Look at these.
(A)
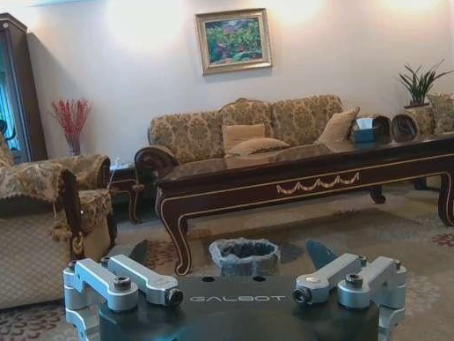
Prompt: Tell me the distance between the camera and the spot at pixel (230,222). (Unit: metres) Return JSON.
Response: {"estimate_m": 2.73}

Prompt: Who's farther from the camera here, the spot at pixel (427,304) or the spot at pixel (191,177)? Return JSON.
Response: {"estimate": "spot at pixel (191,177)"}

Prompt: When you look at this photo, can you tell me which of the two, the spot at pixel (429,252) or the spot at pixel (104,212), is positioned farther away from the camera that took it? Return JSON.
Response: {"estimate": "spot at pixel (104,212)"}

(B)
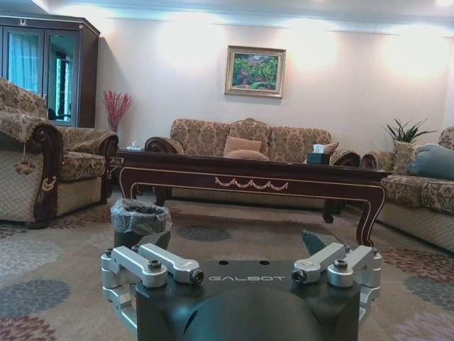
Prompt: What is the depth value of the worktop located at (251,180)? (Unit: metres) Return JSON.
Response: {"estimate_m": 1.75}

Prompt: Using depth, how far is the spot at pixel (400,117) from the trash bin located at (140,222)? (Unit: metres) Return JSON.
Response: {"estimate_m": 3.93}

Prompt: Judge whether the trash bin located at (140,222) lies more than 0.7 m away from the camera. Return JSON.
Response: {"estimate": true}

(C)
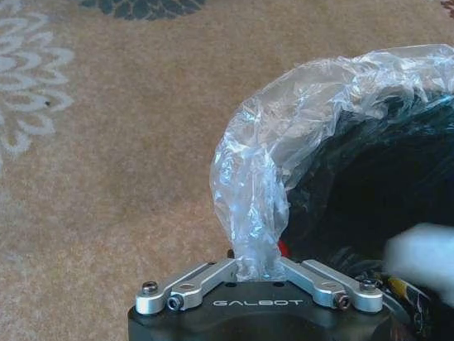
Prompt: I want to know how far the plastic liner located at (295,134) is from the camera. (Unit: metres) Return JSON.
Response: {"estimate_m": 0.16}

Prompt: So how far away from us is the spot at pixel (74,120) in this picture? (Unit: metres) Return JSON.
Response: {"estimate_m": 0.51}

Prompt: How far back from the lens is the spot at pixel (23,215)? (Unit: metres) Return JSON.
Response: {"estimate_m": 0.43}

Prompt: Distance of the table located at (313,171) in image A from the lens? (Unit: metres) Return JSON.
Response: {"estimate_m": 1.85}

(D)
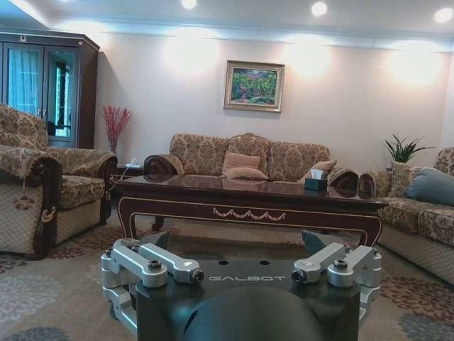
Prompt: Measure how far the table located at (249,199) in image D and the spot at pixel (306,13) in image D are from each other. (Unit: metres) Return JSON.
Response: {"estimate_m": 2.87}

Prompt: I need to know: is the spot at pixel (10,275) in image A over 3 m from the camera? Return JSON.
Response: {"estimate": false}

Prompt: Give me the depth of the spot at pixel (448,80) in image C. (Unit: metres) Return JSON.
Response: {"estimate_m": 0.19}

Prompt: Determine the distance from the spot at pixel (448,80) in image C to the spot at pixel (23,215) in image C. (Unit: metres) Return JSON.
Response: {"estimate_m": 0.48}

